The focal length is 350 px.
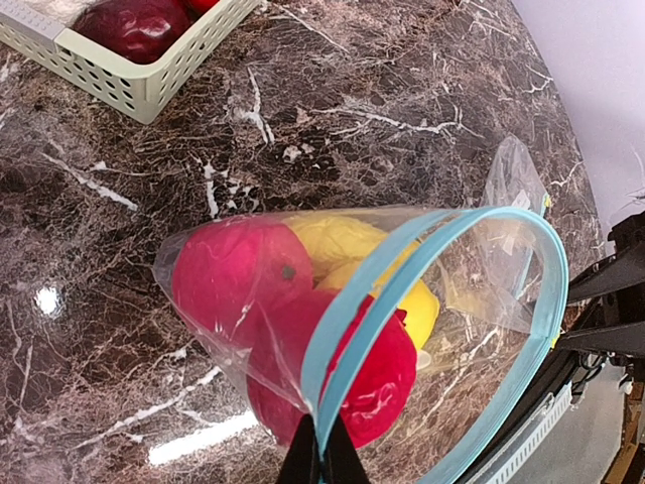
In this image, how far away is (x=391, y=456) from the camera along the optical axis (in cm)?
26.8

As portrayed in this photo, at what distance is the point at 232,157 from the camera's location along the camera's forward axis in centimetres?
24.3

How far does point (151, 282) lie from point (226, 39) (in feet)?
0.669

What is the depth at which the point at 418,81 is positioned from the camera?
0.336 meters

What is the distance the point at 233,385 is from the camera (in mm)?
221

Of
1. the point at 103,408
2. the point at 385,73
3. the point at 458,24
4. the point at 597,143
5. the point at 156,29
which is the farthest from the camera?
the point at 597,143

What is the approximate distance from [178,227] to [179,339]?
0.075 m

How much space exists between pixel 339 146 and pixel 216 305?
7.19 inches

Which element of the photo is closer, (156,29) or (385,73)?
(156,29)

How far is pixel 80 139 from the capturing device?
0.647ft

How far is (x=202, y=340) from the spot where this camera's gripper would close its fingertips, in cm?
14.0

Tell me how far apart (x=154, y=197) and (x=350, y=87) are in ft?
0.647

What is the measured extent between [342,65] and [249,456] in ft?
1.122

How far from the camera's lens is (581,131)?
20.83 inches

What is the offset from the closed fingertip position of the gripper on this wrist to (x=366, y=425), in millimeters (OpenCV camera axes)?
(18, 16, 27)

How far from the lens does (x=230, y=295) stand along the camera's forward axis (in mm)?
149

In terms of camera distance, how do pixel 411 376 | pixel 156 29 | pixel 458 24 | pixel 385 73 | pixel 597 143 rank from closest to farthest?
pixel 411 376 < pixel 156 29 < pixel 385 73 < pixel 458 24 < pixel 597 143

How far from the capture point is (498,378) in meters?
0.337

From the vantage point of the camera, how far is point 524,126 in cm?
42.5

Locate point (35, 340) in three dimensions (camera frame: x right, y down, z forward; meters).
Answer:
(-0.183, 0.064, 0.170)

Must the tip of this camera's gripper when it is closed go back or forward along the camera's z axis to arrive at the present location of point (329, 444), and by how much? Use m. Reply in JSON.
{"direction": "back", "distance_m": 0.019}

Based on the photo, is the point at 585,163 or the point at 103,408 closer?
the point at 103,408

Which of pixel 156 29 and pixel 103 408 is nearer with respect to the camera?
pixel 156 29

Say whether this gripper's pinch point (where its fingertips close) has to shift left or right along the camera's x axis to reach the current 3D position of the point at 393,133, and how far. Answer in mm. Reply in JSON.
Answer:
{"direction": "right", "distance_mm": 72}

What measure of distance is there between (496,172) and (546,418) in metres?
0.360

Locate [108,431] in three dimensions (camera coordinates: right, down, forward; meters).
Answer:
(-0.139, 0.127, 0.182)

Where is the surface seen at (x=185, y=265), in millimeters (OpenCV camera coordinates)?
(-62, 11, 159)
